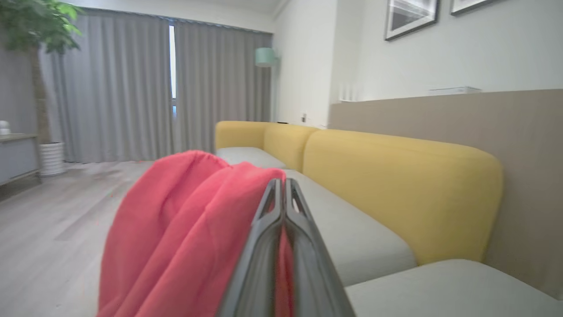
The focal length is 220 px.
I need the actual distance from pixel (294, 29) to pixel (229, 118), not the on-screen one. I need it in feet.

About 5.3 feet

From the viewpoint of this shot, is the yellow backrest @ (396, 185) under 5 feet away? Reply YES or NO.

YES

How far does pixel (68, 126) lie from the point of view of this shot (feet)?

About 9.2 feet

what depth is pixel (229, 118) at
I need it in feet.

About 11.4 feet

